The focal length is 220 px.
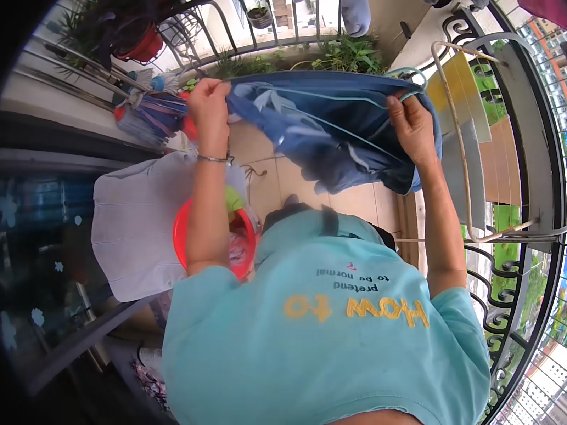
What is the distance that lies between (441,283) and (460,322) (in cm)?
12.5

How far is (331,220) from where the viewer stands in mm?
418

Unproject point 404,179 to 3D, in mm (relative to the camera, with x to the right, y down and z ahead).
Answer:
(261, -75, 421)

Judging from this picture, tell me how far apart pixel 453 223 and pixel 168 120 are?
1.124m

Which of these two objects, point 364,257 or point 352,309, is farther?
point 364,257

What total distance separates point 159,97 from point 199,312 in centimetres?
96.6

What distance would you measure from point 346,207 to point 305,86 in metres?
1.159

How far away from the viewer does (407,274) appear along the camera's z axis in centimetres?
24.9

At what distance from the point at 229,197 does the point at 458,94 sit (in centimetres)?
71.1

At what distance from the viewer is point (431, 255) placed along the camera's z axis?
0.296 meters

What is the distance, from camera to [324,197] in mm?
1441

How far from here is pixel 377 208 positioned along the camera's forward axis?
1.383m

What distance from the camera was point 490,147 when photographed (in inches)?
12.49

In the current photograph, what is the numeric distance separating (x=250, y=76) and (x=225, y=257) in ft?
1.048

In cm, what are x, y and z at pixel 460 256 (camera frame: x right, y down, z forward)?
(30.4, 7.7, 28.2)

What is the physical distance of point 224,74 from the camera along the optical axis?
1.065 m

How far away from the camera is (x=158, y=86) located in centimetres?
86.3

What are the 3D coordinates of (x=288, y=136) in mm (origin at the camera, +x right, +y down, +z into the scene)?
(7, -130, 360)

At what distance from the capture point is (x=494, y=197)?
0.327 metres
